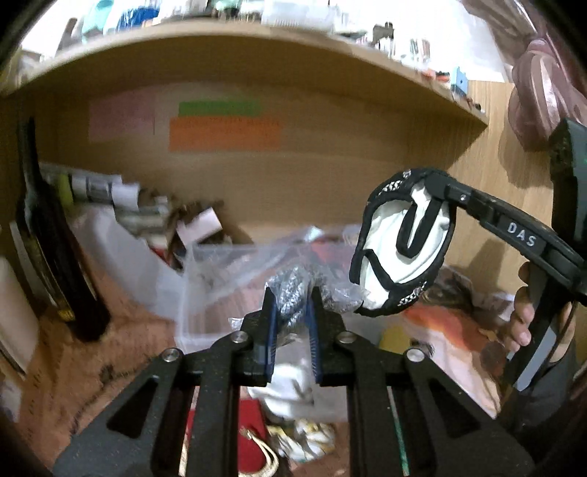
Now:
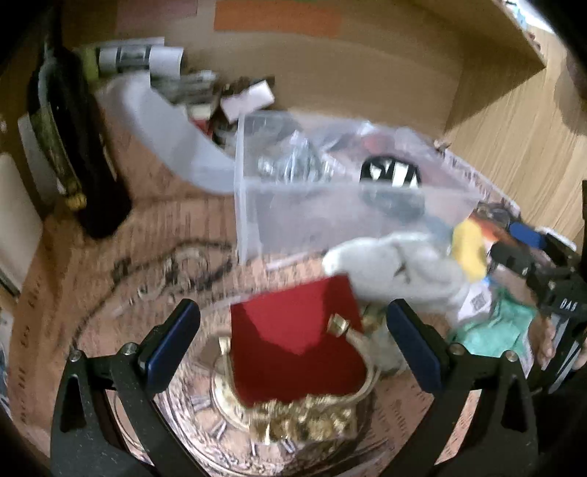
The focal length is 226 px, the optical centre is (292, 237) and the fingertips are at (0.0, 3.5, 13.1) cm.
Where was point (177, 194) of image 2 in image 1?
[144, 318]
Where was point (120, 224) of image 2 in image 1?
[101, 335]
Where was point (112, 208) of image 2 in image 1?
[94, 321]
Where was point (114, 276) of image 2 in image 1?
[102, 378]
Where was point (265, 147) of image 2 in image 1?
[215, 270]
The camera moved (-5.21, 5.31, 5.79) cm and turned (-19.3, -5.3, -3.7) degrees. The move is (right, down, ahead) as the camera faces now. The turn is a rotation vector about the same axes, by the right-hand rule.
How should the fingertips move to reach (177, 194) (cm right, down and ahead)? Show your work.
Match in image 1: (144, 318)
Lens distortion: too large to triangulate
Estimated depth ≈ 21.0 cm
Right of the camera ≈ -11.9 cm
Down from the camera ≈ -4.4 cm
From the fingertips = (right, down, depth) − fingertips = (-11.9, -4.4, 21.0) − (0.0, 3.5, 13.1) = (-11.9, -7.9, 7.9) cm
Is that point where the fingertips would close? no
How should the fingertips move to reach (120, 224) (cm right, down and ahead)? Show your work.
Match in image 1: (101, 335)
Lens distortion: too large to triangulate
Estimated depth ≈ 19.5 cm
Right of the camera ≈ -19.0 cm
Down from the camera ≈ -1.4 cm
From the fingertips = (right, down, depth) − fingertips = (-19.0, -1.4, 19.5) − (0.0, 3.5, 13.1) = (-19.0, -4.9, 6.4) cm
Is that point where the fingertips would close? no
